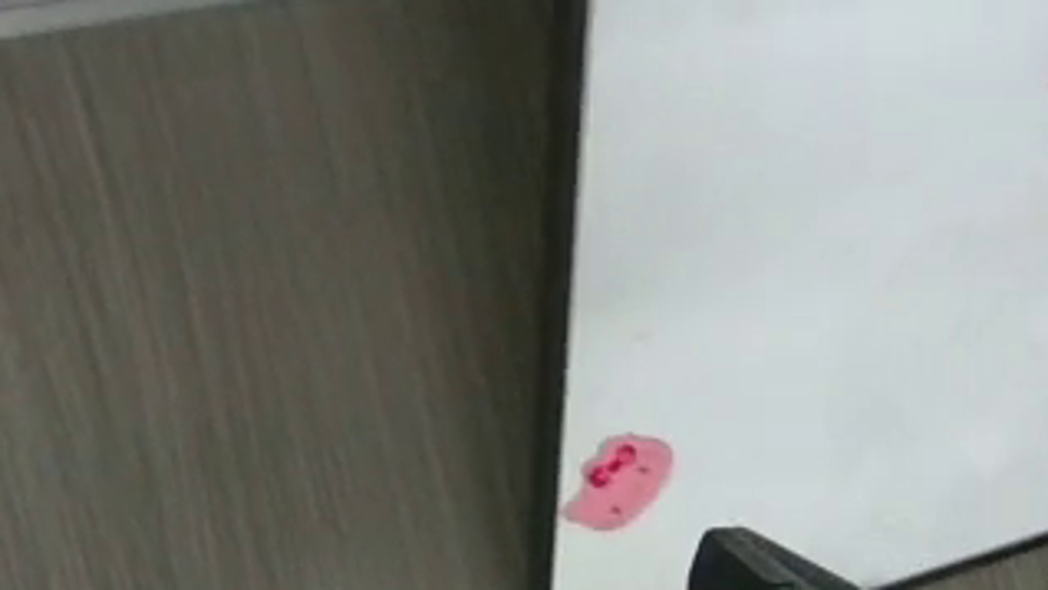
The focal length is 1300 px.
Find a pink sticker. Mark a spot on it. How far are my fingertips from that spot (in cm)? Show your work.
Where the fingertips would meet: pixel (316, 561), depth ≈ 14.9 cm
Pink sticker: pixel (624, 476), depth ≈ 31.0 cm
Ahead = object depth - fingertip depth = 31.0 - 14.9 = 16.1 cm
Right of the fingertips ≈ 7.0 cm
Down from the fingertips ≈ -0.1 cm
Total distance = sqrt(ahead^2 + right^2 + down^2) = sqrt(16.1^2 + 7.0^2 + (-0.1)^2) = 17.6 cm
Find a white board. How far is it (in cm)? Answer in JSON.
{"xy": [954, 271], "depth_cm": 31.0}
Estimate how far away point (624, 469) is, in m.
0.31
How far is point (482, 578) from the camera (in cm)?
37.4
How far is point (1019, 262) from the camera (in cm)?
31.6
